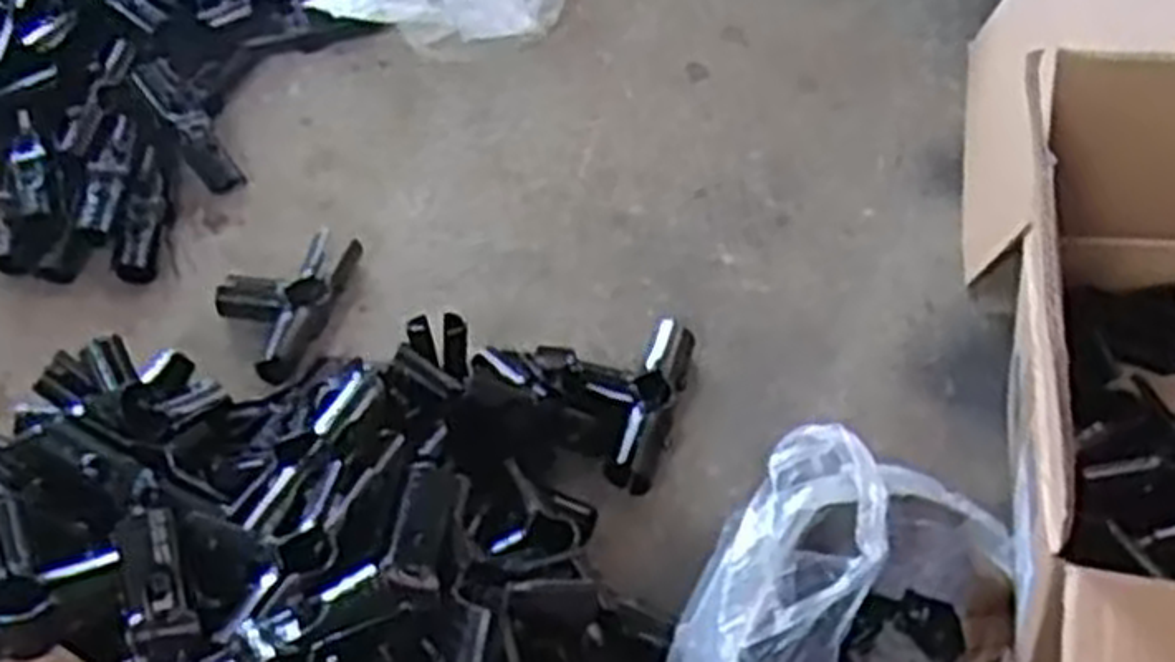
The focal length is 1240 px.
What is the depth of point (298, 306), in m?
0.93
